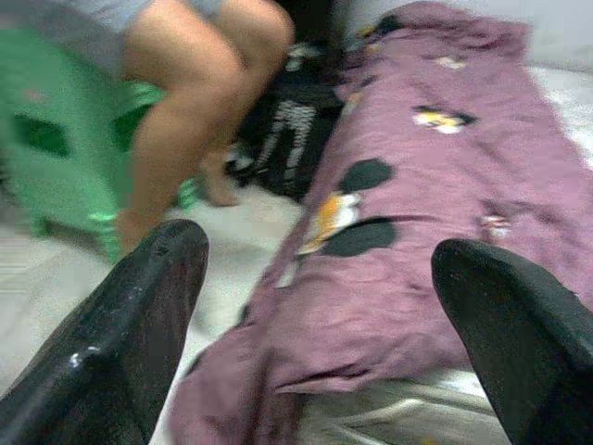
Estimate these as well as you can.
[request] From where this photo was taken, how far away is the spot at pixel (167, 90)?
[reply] 60.7 cm.
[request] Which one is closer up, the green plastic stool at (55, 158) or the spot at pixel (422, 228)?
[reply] Going with the spot at pixel (422, 228).
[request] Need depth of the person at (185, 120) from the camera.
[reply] Maybe 61.3 cm.
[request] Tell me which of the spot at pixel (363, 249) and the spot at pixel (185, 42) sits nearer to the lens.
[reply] Should be the spot at pixel (363, 249).
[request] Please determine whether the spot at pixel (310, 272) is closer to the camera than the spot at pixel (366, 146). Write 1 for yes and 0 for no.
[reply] 1
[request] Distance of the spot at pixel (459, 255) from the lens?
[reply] The spot at pixel (459, 255) sits about 8.9 cm away.
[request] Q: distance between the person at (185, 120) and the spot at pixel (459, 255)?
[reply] Best guess: 59.6 cm.
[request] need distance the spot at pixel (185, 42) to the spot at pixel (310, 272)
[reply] 40.8 cm or so.
